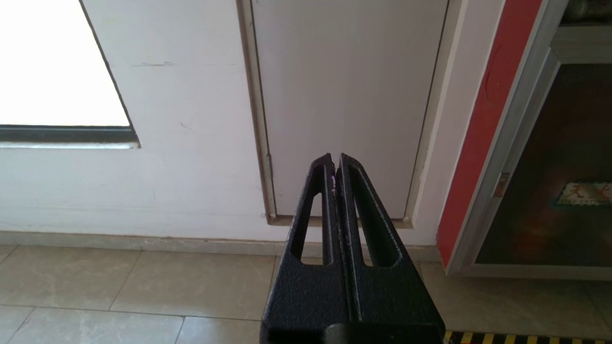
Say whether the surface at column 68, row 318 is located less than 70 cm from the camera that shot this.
No.
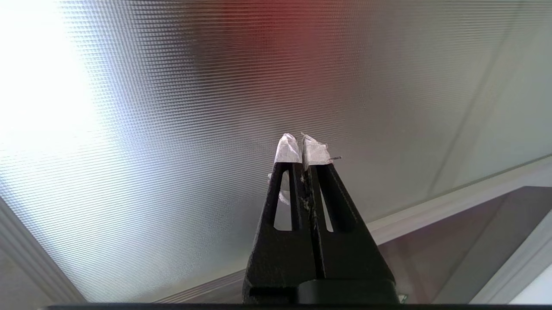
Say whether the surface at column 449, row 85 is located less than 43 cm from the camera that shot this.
Yes.
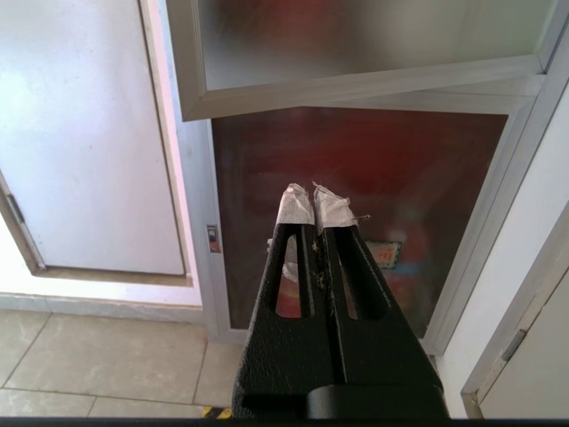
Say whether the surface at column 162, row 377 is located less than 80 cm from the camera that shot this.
No.
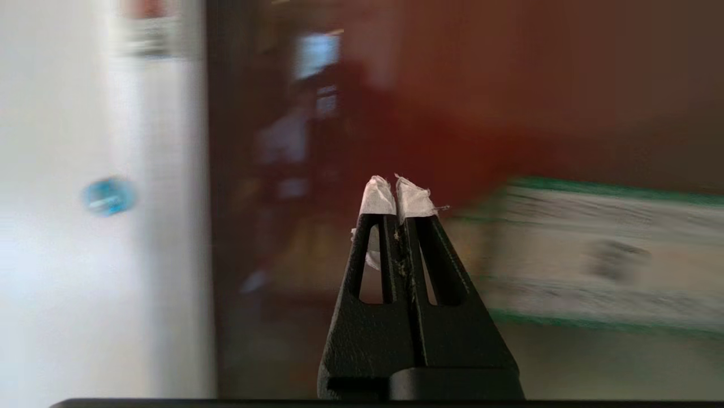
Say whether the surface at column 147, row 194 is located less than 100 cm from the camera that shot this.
Yes.
